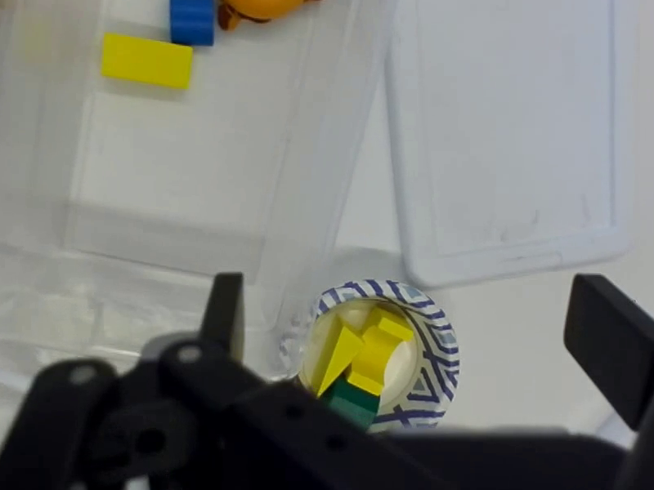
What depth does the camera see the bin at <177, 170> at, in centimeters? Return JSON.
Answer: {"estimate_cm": 43.4}
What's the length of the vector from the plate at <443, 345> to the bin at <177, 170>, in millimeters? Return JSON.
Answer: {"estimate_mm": 256}
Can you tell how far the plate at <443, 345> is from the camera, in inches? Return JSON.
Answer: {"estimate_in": 19.7}
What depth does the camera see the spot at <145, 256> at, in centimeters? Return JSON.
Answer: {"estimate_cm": 44.4}
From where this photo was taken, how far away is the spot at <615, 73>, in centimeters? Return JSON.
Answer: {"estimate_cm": 50.3}
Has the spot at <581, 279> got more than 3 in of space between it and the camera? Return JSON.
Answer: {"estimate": true}
